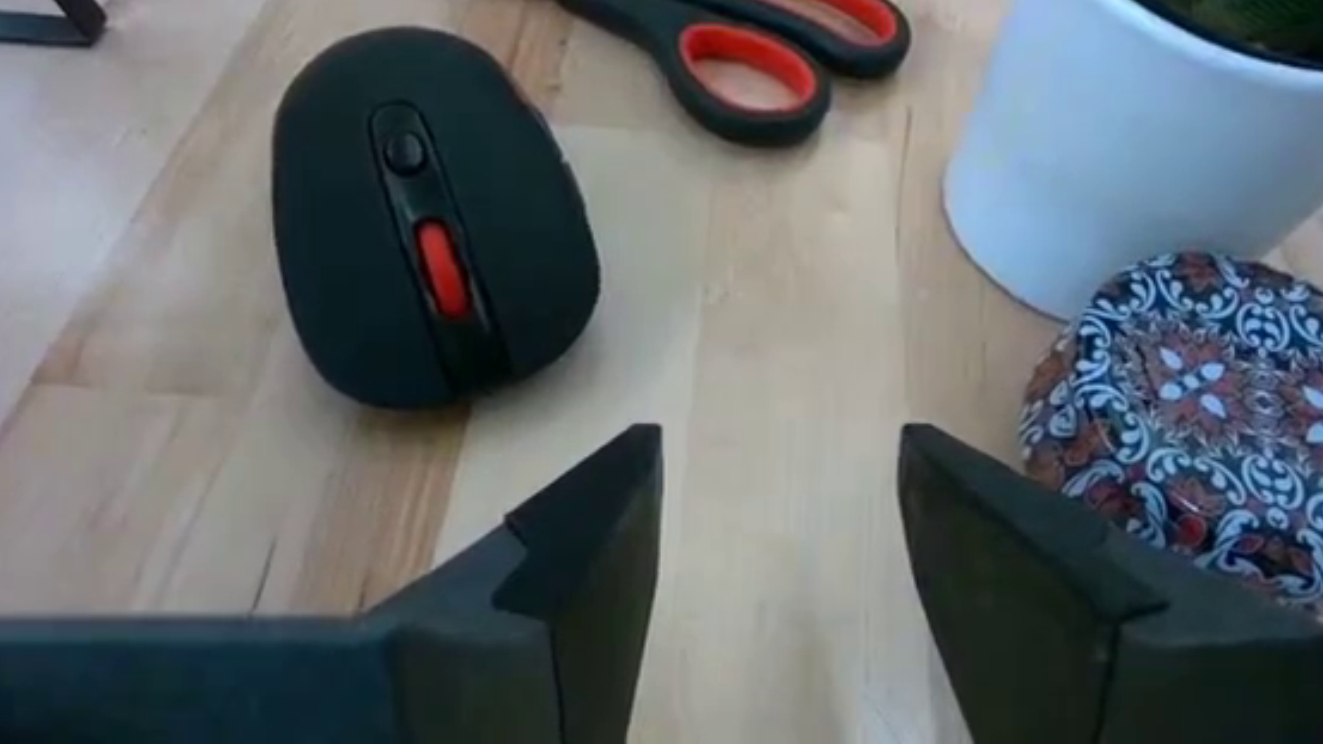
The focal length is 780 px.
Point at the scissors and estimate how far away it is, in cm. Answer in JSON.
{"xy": [685, 3], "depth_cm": 22.7}
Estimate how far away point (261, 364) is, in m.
0.167
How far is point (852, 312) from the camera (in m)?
0.181
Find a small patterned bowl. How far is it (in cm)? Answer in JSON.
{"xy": [1238, 422], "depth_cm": 12.3}
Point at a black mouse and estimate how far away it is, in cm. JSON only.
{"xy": [434, 242], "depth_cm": 14.8}
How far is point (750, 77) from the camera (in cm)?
22.1
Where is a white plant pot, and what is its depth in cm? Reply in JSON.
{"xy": [1151, 144], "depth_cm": 13.7}
